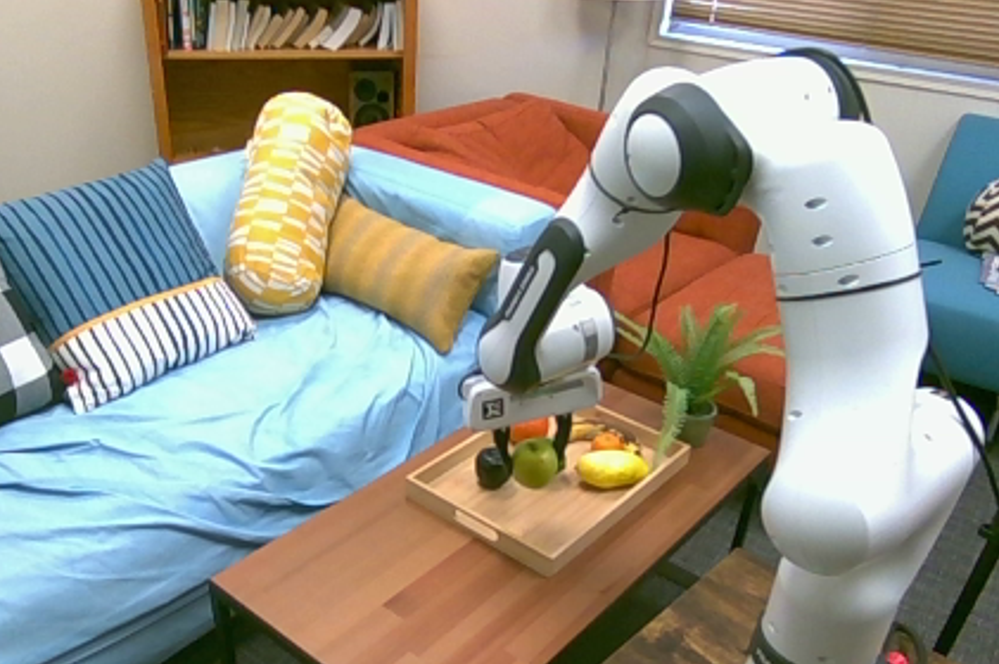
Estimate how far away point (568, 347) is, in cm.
113.4
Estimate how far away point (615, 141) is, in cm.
92.3
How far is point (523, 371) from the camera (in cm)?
111.5
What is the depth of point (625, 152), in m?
0.915
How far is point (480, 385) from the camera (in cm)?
130.1
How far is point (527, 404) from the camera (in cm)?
132.2
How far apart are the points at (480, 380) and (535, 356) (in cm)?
20.2
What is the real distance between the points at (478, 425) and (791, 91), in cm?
63.3
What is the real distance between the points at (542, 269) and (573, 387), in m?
0.326
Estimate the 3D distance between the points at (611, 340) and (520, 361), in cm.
13.6
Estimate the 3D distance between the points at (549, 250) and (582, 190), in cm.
6.9
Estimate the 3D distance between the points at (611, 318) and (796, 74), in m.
0.401
